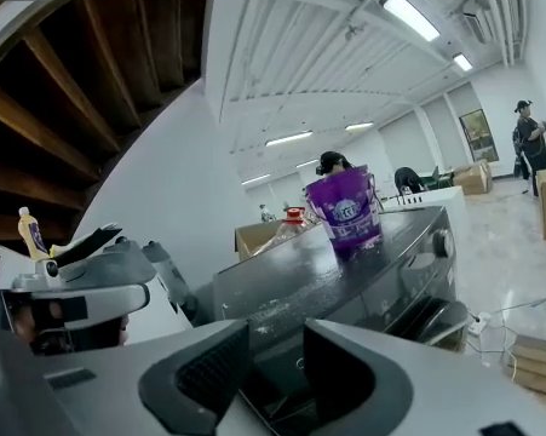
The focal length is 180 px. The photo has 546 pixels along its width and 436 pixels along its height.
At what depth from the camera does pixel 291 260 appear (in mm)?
488

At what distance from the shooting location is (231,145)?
3831 mm

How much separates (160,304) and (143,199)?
132.0 cm

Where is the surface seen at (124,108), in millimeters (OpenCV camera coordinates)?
(-1060, -814, 1015)

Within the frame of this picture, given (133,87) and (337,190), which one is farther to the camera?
(133,87)

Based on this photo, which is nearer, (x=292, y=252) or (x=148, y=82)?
(x=292, y=252)

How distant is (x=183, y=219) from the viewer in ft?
4.857

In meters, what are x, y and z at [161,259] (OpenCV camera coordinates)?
(-0.679, 0.245, 0.995)

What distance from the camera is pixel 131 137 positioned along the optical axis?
1.297 metres

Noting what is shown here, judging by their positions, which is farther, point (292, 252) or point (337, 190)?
point (292, 252)

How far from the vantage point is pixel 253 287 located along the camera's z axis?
396 millimetres

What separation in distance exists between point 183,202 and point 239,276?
3.994 feet

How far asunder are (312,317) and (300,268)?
196mm

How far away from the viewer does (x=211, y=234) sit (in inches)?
61.68

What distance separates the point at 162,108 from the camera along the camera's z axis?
1410 mm

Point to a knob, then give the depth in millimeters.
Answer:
(438, 242), 319 millimeters

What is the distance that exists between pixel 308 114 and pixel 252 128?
1.253 meters

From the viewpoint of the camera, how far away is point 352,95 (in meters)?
3.244
